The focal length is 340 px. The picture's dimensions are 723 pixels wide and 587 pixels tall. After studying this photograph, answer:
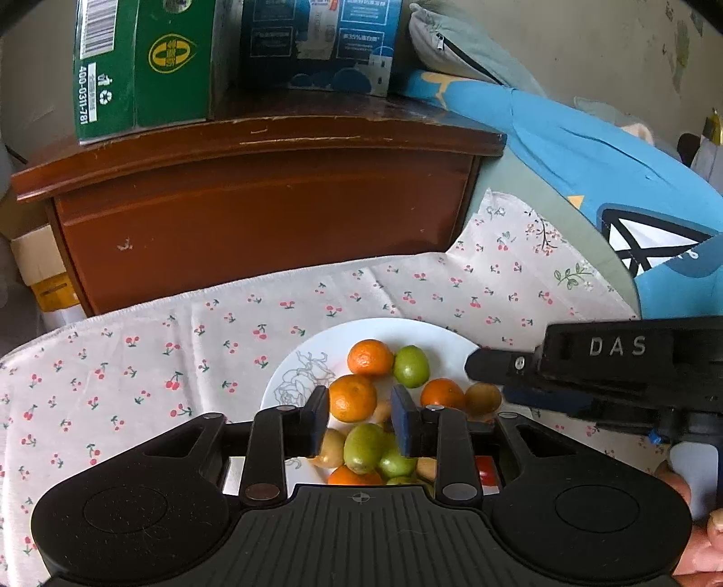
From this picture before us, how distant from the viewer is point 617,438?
0.234 metres

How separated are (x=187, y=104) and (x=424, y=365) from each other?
0.265 m

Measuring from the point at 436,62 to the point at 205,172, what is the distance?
0.373 metres

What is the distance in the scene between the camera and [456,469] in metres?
0.069

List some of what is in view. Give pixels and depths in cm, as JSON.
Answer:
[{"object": "green fruit", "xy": [363, 447], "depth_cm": 17.7}, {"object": "green carton", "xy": [144, 62], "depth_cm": 14.9}, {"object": "blue carton", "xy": [316, 41], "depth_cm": 36.7}, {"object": "brown fruit", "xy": [482, 398], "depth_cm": 23.5}, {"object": "brown wooden cabinet", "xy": [261, 211], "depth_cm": 28.9}, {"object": "blue cushion", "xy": [587, 149], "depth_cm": 24.2}]

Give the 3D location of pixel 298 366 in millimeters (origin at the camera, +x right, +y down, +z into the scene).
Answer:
(-48, 41, 252)

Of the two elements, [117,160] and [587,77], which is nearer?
[117,160]

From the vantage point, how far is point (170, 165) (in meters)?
0.210

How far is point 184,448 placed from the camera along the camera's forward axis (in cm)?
8.0

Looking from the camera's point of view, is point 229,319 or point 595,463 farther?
point 229,319

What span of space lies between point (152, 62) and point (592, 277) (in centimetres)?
40.9

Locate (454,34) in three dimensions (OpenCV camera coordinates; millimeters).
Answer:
(119, -362, 314)

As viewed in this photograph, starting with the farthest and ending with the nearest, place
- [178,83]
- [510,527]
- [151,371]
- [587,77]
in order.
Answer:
[587,77], [151,371], [178,83], [510,527]

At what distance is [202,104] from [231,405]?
0.739ft

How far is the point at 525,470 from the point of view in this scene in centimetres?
6.4

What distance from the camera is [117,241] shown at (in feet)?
0.776

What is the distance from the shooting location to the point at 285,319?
0.992 feet

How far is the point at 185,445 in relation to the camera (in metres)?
0.080
